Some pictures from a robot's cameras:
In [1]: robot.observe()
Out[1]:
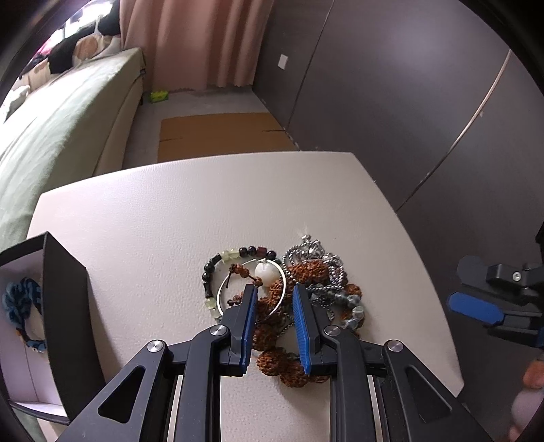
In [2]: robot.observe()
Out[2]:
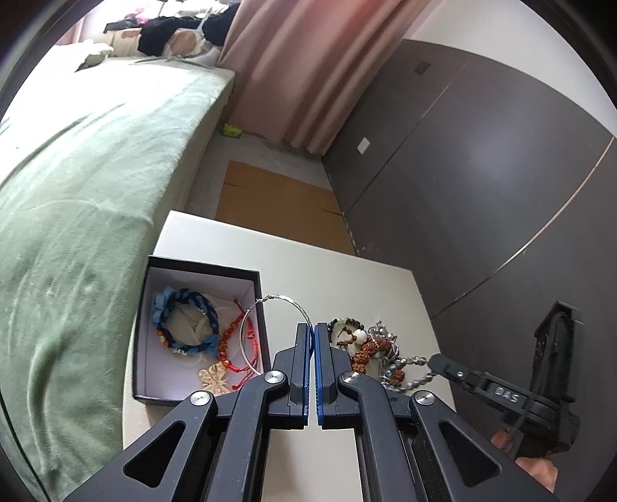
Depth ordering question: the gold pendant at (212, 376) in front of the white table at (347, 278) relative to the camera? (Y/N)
Y
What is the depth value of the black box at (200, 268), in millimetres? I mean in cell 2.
186 mm
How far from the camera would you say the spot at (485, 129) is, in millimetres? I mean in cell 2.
555 mm
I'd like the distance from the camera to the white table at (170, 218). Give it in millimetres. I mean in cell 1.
160 mm
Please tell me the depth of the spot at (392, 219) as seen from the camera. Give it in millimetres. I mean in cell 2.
952 mm
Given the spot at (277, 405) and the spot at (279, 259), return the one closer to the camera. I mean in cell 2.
The spot at (277, 405)
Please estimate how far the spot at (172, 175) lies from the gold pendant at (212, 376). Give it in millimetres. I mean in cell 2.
324 mm
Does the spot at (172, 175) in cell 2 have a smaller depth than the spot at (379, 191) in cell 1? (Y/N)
N
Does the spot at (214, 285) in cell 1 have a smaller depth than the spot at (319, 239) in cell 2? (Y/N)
Y
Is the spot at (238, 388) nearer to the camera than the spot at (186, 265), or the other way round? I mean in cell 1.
The spot at (238, 388)
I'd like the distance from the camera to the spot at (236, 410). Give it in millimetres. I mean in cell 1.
99 mm
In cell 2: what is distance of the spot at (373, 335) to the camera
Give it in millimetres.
288 mm
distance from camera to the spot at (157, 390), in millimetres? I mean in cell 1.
45 mm
